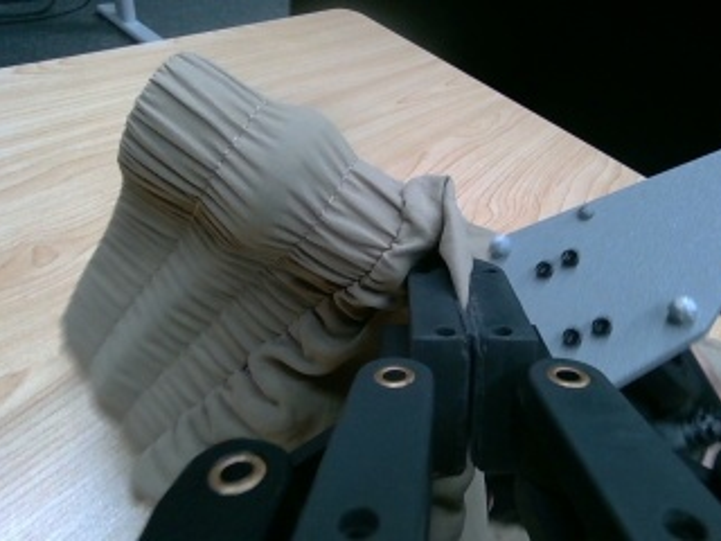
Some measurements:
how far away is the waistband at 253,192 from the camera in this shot Estimated at 10 cm.
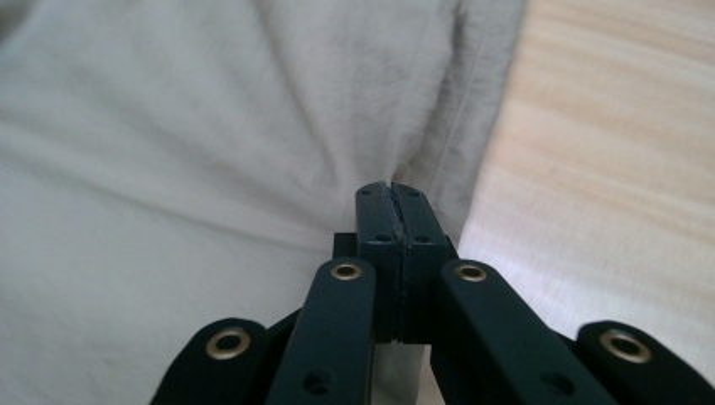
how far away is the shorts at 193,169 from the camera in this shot Estimated at 13 cm.
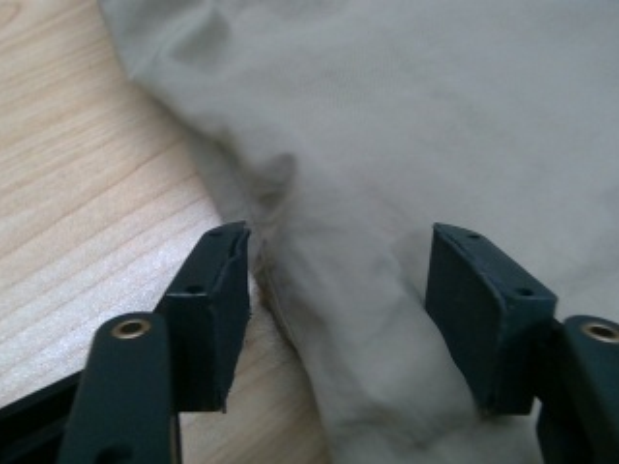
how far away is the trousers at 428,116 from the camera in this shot Estimated at 13 cm.
